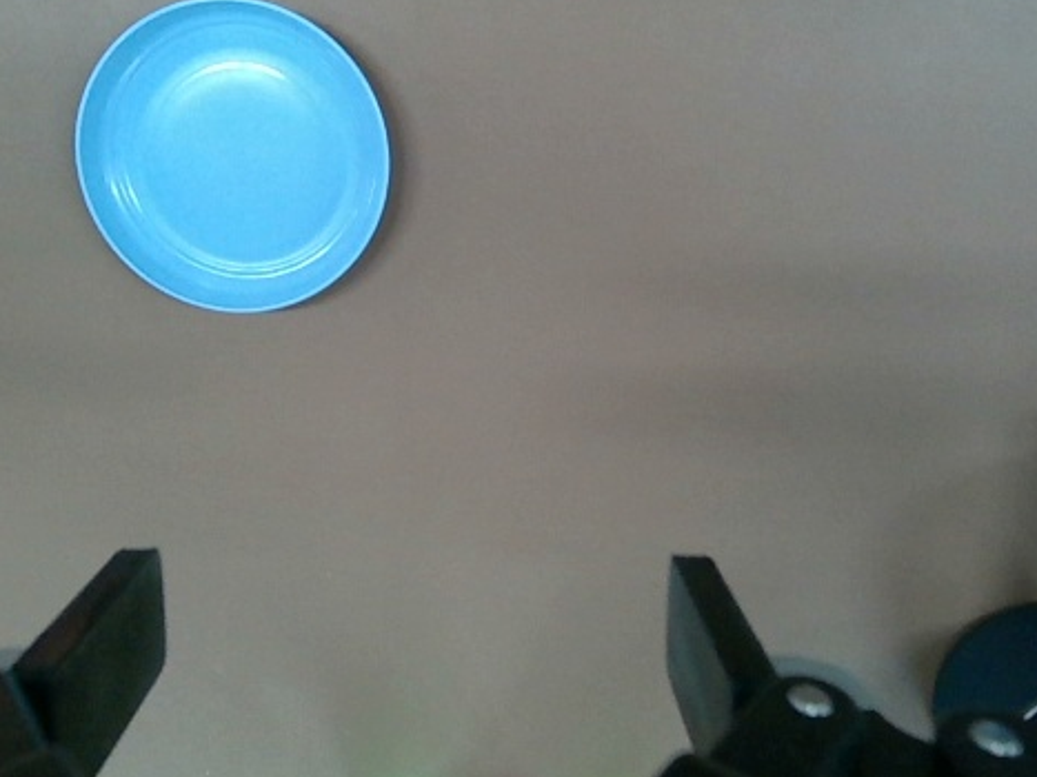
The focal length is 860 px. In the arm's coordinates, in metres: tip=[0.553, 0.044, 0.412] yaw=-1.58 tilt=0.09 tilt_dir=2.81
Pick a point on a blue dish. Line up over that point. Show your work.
Blue dish: at (232, 132)
Where the gripper would land: (475, 230)
Error right in the picture ≈ -0.156 m
Error up in the picture ≈ 0.066 m
Picture right, in the arm's axes = (cos(yaw), sin(yaw)) = (cos(-1.58), sin(-1.58)) = (-0.009, -1.000)
Picture up, in the arm's axes = (-sin(yaw), cos(yaw)) = (1.000, -0.009)
Move = error right × picture right + error up × picture up = -0.156 × (-0.009, -1.000) + 0.066 × (1.000, -0.009) = (0.067, 0.155) m
Target = tip + move = (0.553, 0.044) + (0.067, 0.155) = (0.620, 0.199) m
Length of the move = √(0.067² + 0.155²) = 0.169 m
Already lined up (within 0.02 m)? 0.169 ≥ 0.02, so no
